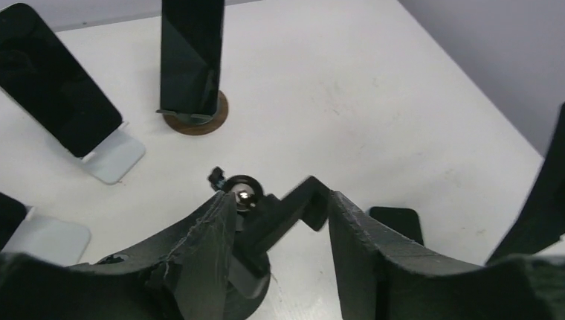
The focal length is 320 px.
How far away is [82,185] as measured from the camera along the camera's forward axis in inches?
15.15

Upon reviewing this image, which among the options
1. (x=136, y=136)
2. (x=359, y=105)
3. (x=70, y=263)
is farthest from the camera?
(x=359, y=105)

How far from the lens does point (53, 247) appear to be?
0.344 m

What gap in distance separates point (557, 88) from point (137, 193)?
65.5cm

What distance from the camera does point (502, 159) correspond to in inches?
19.97

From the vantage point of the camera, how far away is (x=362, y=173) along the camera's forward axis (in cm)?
45.4

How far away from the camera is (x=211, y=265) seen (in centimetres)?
10.1

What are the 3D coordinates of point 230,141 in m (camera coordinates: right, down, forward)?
(-0.072, -0.025, 0.447)

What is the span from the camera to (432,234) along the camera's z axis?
1.389 feet

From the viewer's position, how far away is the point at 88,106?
0.345 metres

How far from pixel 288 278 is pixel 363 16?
52.1 cm

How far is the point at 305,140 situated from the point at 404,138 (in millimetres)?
159

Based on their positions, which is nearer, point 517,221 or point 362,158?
point 517,221

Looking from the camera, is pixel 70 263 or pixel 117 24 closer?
pixel 70 263

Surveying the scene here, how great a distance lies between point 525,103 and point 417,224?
13.68 inches

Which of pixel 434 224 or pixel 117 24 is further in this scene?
pixel 117 24

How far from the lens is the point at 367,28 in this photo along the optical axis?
0.621 m

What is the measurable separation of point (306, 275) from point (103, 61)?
0.422 meters

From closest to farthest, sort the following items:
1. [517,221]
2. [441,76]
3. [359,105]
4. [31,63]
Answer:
[517,221], [31,63], [359,105], [441,76]

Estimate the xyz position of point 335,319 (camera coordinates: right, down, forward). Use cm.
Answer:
(5.9, 17.6, 35.4)

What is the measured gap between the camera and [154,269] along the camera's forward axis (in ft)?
0.209

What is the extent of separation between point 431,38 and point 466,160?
11.15 inches

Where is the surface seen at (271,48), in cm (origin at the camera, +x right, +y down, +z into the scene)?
(-1.9, -19.0, 55.1)
